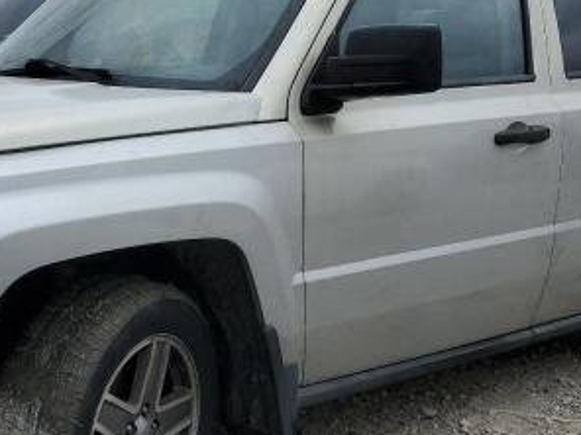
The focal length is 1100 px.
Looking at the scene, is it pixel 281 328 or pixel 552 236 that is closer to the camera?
pixel 281 328

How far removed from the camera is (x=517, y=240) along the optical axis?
147 inches

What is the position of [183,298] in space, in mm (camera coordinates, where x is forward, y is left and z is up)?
(2793, 274, -209)

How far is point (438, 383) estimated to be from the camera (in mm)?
4395

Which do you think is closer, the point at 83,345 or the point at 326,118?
the point at 83,345

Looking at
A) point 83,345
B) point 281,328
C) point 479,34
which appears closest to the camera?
point 83,345

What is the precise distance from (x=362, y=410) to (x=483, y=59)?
52.7 inches

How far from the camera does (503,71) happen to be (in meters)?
3.78

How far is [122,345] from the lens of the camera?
8.53 feet

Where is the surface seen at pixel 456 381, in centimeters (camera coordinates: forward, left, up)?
(444, -66, -65)

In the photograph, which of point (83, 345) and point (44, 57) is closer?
point (83, 345)

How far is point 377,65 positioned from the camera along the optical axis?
117 inches

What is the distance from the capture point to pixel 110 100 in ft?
9.18

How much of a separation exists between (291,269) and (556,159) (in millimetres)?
1284

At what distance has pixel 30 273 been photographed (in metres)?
2.48

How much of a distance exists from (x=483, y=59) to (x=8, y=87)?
1.58m

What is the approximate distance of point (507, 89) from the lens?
3.74 meters

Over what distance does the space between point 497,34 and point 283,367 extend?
4.85 ft

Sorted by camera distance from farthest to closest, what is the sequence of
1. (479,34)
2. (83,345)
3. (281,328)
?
1. (479,34)
2. (281,328)
3. (83,345)

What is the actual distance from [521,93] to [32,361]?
200 cm

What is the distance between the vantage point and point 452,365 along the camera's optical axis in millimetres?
3683

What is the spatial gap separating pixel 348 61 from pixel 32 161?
0.95 metres

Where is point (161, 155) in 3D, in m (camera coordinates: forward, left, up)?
(2.70, 0.32, 0.15)
